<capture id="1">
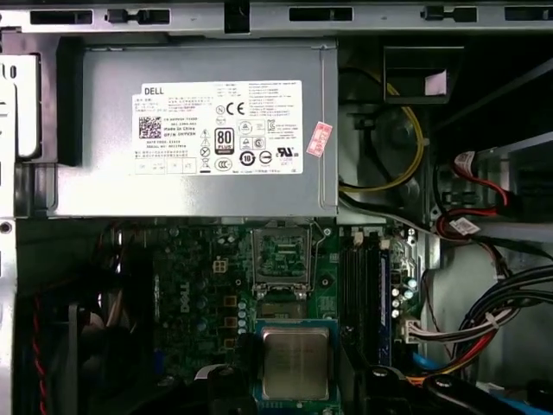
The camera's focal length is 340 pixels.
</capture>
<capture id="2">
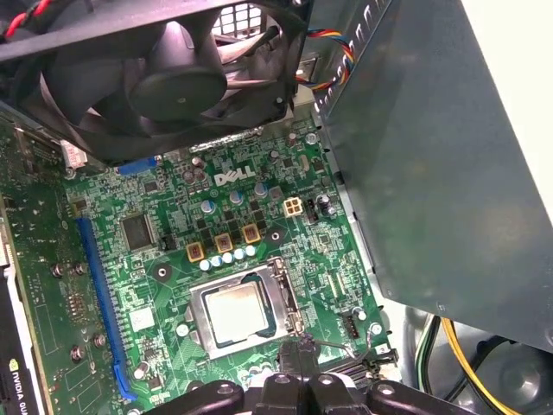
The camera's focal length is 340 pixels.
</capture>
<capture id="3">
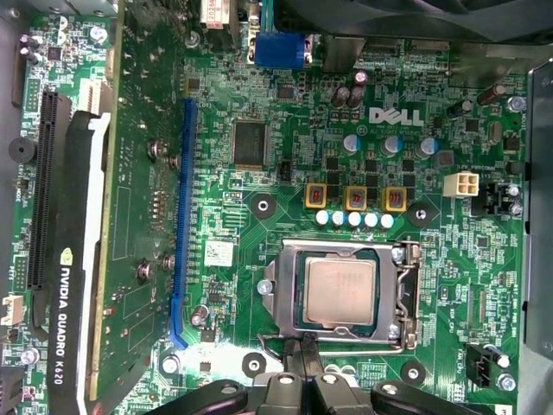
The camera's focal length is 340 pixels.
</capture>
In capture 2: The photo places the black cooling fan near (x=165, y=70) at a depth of 0.114 m.
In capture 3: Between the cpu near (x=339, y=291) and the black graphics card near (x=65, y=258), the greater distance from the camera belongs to the cpu.
